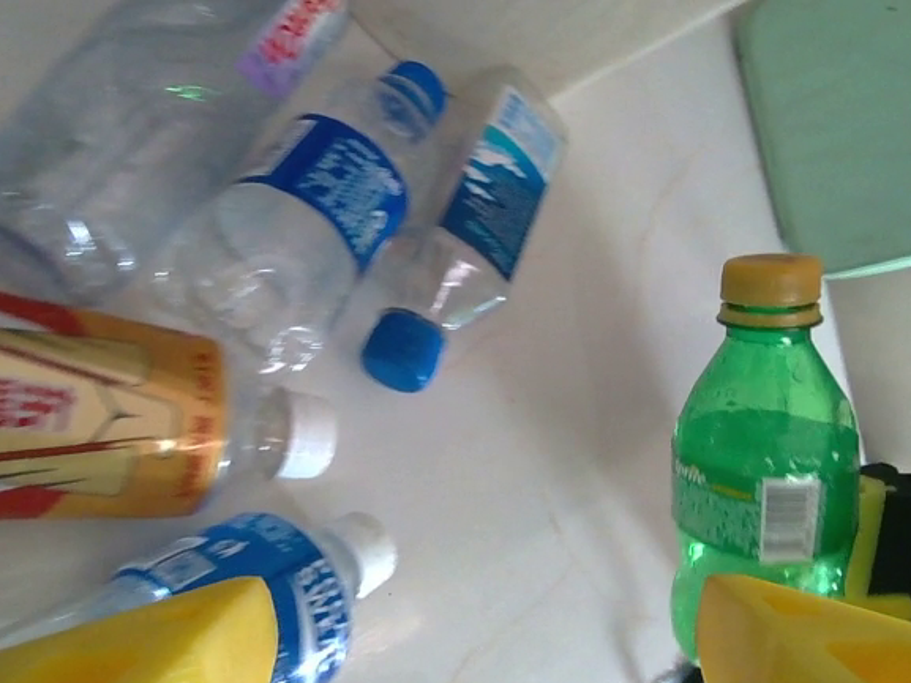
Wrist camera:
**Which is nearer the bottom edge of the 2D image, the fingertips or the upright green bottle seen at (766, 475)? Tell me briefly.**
The fingertips are nearer the bottom of the 2D image than the upright green bottle seen at (766, 475).

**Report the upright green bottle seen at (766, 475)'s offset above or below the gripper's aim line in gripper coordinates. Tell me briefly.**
Move the gripper 4.1 centimetres down.

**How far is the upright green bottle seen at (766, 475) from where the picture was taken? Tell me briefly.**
Maybe 19.6 centimetres.

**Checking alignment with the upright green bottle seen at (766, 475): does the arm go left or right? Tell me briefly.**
Right, judging by the image.

